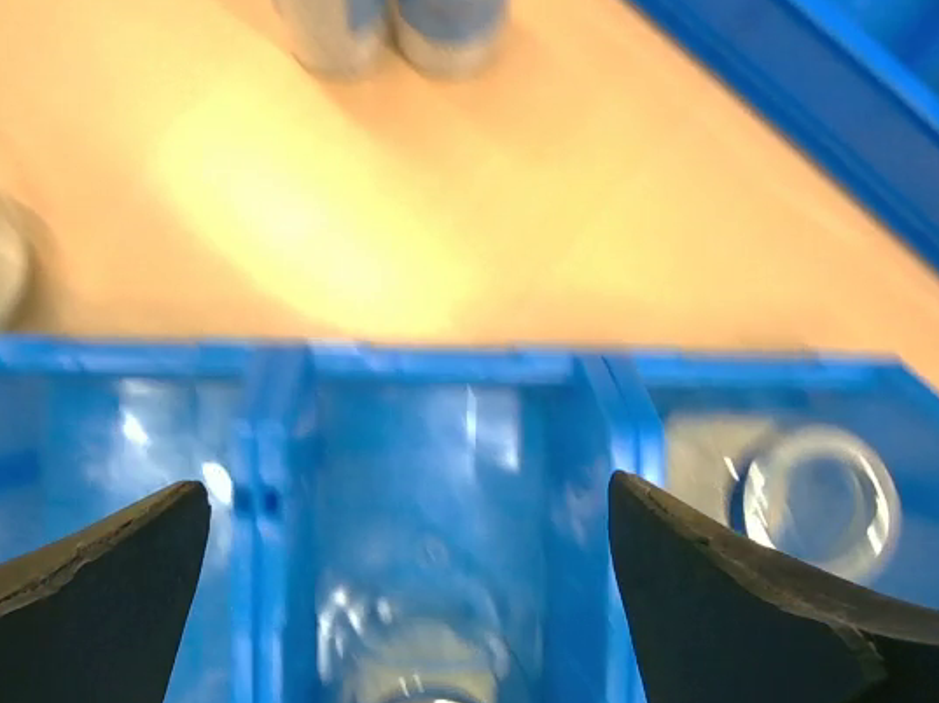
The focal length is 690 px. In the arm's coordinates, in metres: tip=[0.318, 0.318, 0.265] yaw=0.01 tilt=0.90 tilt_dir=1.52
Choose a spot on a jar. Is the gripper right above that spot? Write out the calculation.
Jar: pixel (815, 499)
Spot straight below the gripper: (391, 448)
Error right in the image ≈ 0.178 m
Error up in the image ≈ -0.021 m
Image right, in the arm's axes = (cos(yaw), sin(yaw)) = (cos(0.01), sin(0.01)) = (1.000, 0.010)
Image up, in the arm's axes = (-sin(yaw), cos(yaw)) = (-0.010, 1.000)
Move = error right × image right + error up × image up = 0.178 × (1.000, 0.010) + (-0.021) × (-0.010, 1.000) = (0.178, -0.019) m
Goal = tip + move = (0.318, 0.318) + (0.178, -0.019) = (0.496, 0.299) m
Distance to move = √(0.178² + (-0.019)²) = 0.179 m
Lined up (within 0.02 m)? 0.179 ≥ 0.02, so no
